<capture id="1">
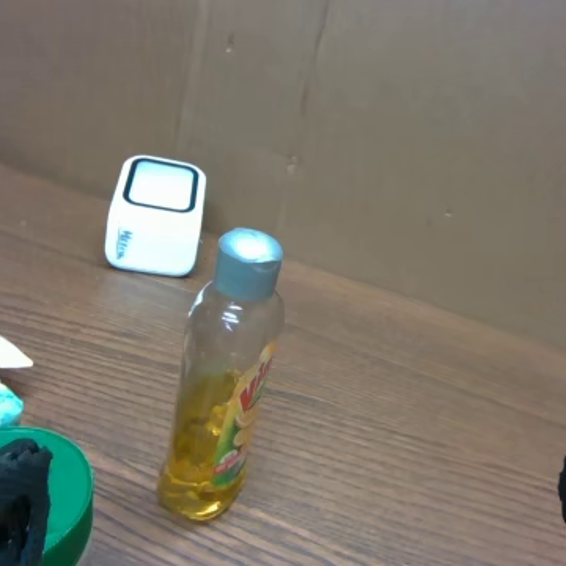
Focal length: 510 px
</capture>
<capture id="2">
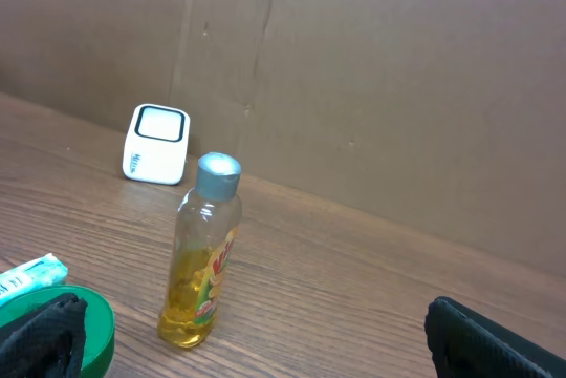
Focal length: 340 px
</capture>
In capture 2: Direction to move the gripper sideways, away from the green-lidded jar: right.
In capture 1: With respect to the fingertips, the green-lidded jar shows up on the left side of the frame.
